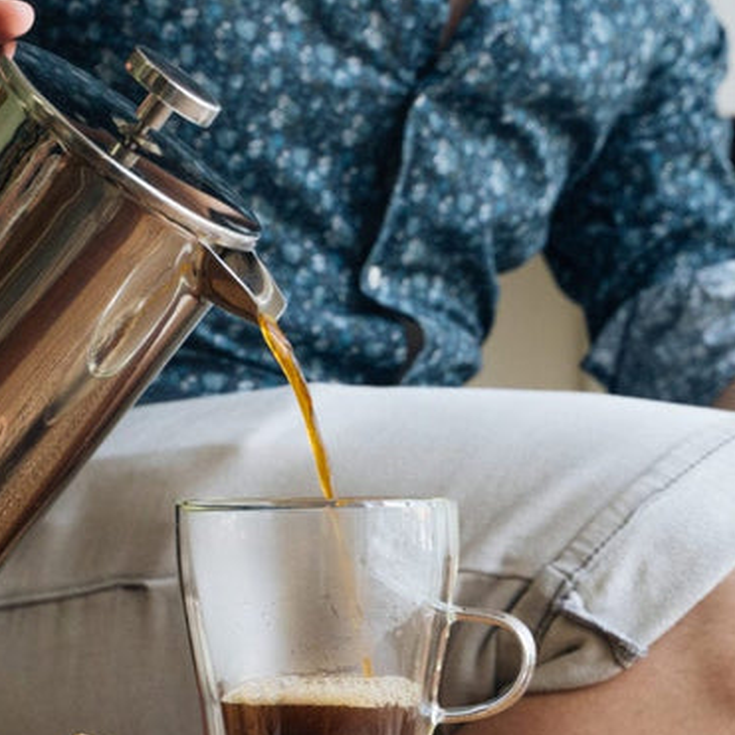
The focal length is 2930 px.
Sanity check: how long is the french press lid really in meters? 0.100 m
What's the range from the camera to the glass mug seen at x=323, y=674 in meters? 0.926 m
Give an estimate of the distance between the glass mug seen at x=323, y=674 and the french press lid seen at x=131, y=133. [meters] 0.185 m
